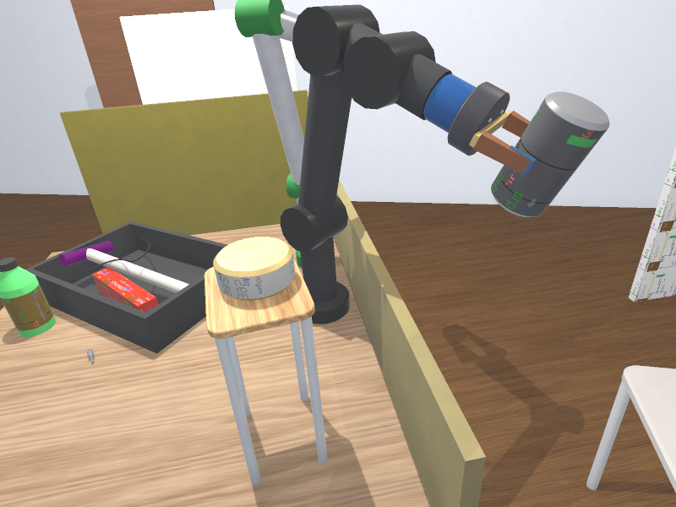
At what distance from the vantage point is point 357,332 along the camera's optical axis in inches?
30.01

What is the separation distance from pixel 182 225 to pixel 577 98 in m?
1.336

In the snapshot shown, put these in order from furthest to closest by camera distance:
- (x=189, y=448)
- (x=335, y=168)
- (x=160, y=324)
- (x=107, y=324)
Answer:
1. (x=107, y=324)
2. (x=160, y=324)
3. (x=335, y=168)
4. (x=189, y=448)

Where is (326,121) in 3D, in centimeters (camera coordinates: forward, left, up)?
(60.5, 1.6, 18.5)

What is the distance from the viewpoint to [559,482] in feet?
4.294

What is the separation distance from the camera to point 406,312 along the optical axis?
59.4 cm

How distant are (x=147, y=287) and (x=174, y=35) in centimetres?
150.8

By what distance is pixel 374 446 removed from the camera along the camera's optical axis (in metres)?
0.559

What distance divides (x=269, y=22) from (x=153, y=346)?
55.8cm

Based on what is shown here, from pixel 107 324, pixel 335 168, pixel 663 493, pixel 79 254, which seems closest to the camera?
pixel 335 168

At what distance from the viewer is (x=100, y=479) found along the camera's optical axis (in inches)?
21.34

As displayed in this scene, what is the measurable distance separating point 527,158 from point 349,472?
0.416 m

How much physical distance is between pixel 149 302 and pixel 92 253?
0.234 m

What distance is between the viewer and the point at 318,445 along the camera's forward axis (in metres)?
0.527

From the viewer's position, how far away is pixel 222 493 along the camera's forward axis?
51.6cm

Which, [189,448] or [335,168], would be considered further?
[335,168]

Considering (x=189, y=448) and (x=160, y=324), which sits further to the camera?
(x=160, y=324)

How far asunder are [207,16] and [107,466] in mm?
1949

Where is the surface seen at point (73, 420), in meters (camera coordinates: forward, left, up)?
(0.628, 0.384, -0.243)

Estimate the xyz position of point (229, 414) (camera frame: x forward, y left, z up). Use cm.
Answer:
(62.0, 15.6, -23.1)

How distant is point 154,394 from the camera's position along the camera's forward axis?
2.177 ft

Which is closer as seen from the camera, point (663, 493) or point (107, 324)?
point (107, 324)

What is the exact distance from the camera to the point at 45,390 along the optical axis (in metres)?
0.684
